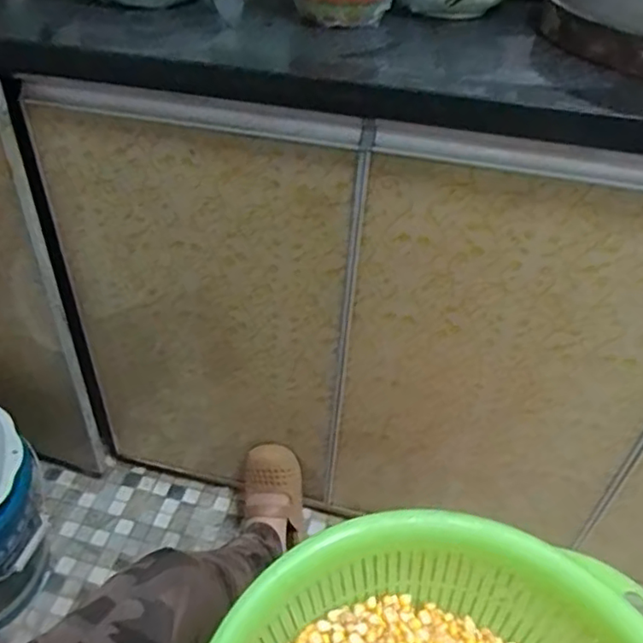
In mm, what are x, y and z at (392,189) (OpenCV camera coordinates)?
(76, -141, 643)

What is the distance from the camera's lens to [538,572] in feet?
1.421

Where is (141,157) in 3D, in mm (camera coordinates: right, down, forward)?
(-214, -195, 704)

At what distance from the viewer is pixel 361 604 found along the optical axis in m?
0.463

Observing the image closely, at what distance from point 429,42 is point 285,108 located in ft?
0.612

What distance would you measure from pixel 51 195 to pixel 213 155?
25.1cm

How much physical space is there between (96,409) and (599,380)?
85.6cm

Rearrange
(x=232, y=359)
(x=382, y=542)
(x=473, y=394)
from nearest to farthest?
(x=382, y=542) → (x=473, y=394) → (x=232, y=359)

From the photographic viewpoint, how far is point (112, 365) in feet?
3.400

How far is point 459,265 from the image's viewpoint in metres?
0.684

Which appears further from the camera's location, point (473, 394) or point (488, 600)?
point (473, 394)

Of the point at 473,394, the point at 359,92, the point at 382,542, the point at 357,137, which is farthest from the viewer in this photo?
the point at 473,394

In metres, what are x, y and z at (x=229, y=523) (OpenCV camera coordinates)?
(-0.167, 0.365, 1.099)

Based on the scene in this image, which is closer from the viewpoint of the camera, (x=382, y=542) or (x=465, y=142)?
(x=382, y=542)

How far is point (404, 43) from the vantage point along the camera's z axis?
0.654 m

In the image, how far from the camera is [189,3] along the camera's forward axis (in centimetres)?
71.6

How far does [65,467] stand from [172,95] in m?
0.815

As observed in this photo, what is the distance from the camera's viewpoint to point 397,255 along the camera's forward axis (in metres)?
0.698

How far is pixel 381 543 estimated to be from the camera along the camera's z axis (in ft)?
1.469

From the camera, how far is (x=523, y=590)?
445 mm

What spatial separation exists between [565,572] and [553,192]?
1.176ft

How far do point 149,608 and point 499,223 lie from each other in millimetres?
511

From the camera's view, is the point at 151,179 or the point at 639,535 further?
the point at 639,535
